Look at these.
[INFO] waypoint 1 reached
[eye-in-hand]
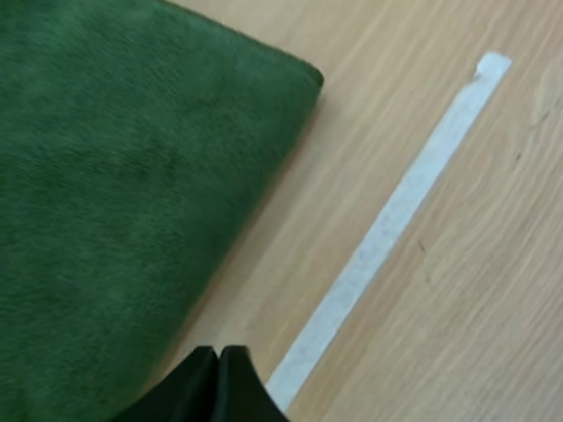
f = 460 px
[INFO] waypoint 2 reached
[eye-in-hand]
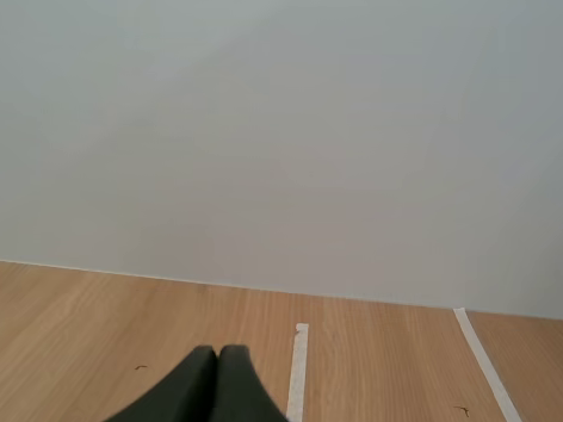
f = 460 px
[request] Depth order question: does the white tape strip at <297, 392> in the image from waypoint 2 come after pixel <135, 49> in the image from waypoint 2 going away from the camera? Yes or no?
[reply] No.
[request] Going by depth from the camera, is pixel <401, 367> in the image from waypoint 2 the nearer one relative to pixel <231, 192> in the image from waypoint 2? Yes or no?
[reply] Yes.
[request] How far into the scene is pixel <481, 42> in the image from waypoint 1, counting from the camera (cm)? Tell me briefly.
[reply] I'd estimate 21.3 centimeters.
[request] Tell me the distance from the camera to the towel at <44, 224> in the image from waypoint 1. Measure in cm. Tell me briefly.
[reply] Depth: 17.1 centimeters.
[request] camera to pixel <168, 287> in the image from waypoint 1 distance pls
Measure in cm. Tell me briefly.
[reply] Its depth is about 16.6 centimeters.
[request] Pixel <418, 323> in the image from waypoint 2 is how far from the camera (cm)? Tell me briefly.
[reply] Roughly 45.8 centimeters from the viewpoint.
